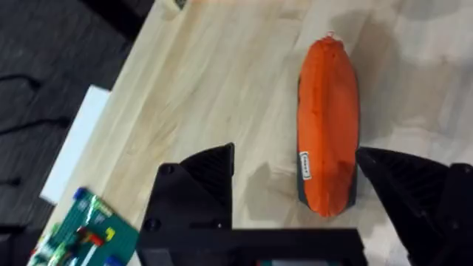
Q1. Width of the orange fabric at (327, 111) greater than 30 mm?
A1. yep

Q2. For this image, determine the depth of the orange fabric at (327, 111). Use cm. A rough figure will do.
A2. 32 cm

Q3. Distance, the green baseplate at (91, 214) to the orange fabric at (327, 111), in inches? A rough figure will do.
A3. 17 in

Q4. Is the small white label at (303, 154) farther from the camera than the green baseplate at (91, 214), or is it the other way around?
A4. the green baseplate

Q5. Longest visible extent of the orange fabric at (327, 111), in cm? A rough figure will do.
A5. 23 cm

